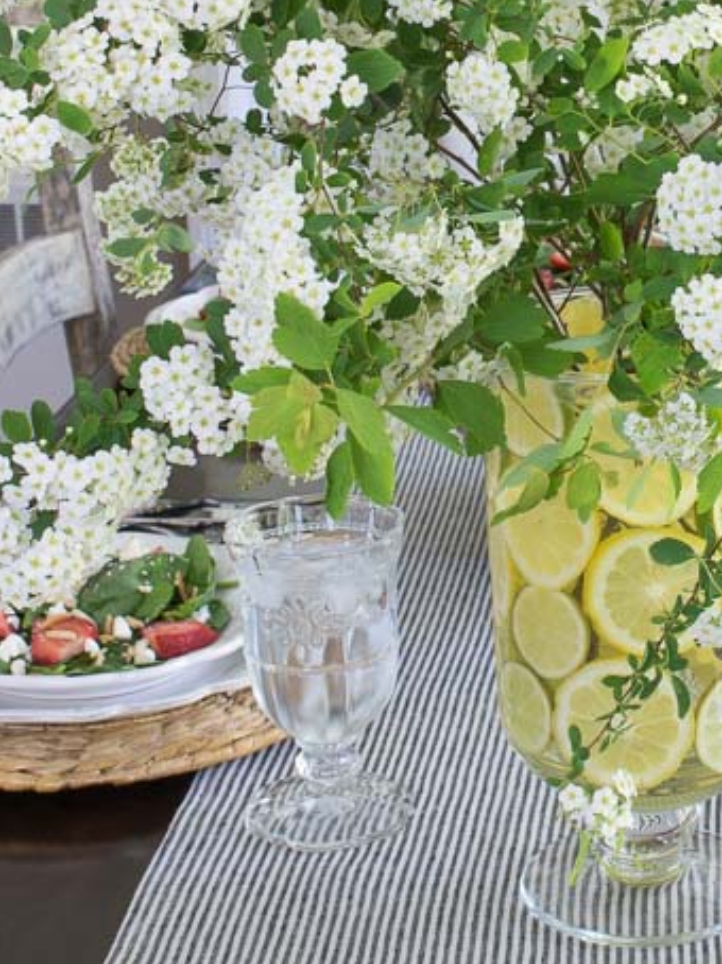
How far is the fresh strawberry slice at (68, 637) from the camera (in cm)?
128.5
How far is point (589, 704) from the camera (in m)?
1.06
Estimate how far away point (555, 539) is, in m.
1.06
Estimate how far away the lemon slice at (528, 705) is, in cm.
109.3
